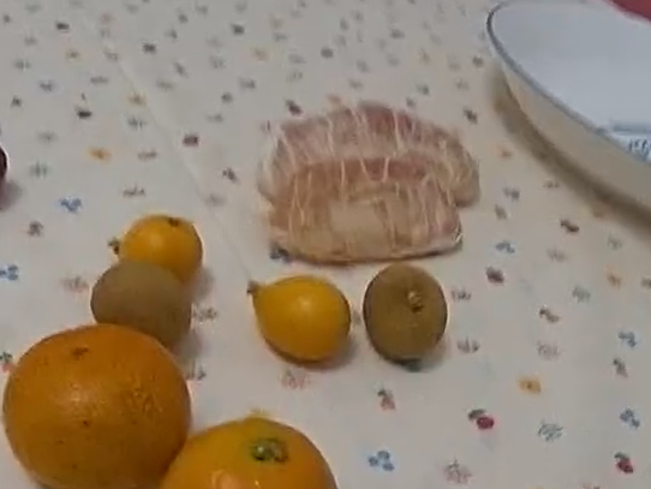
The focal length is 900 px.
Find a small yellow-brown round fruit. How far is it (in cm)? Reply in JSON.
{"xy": [145, 298], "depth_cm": 24.2}
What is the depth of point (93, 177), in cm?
31.4
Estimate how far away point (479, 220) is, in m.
0.338
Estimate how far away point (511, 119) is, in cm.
41.1
